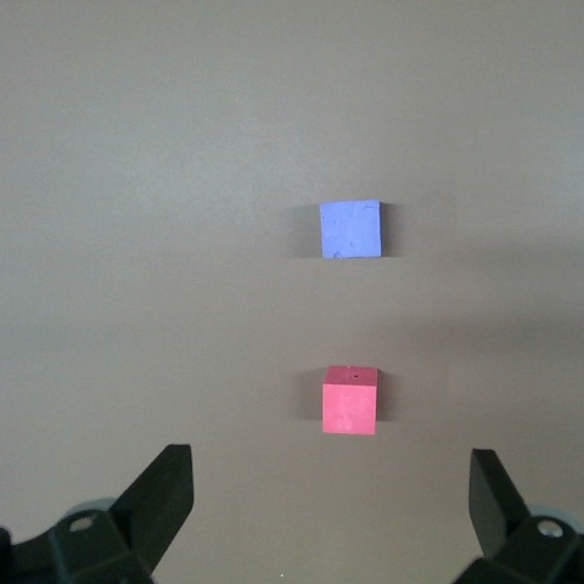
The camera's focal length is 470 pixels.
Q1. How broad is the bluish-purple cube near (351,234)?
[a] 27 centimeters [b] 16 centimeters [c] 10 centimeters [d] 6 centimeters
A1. d

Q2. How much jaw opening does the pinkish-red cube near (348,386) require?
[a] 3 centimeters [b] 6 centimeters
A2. b

